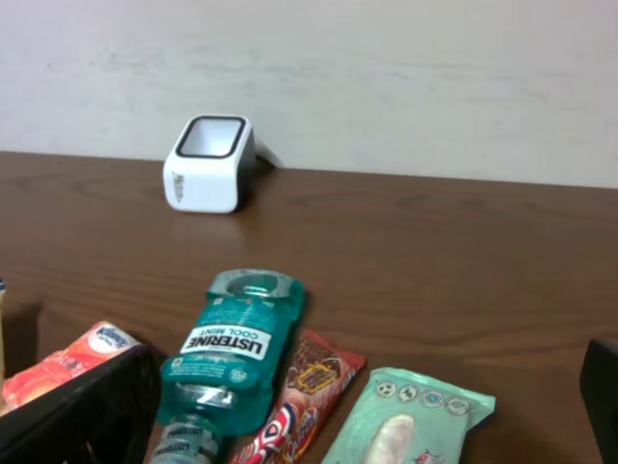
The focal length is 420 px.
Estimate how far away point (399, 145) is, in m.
0.588
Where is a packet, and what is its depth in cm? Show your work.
Location: (411, 419)
Endpoints: (349, 415), (487, 415)
Apparent span = 487 - 349 = 138 px
Actual span ≈ 8.0 cm
Depth = focal length * actual span / apparent span = 420 * 8.0 / 138 = 24.3 cm
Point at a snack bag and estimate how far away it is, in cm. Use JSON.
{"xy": [104, 342], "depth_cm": 28.1}
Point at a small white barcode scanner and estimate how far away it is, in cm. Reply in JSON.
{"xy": [210, 160], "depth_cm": 47.7}
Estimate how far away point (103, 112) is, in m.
0.611
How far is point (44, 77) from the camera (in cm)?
59.5
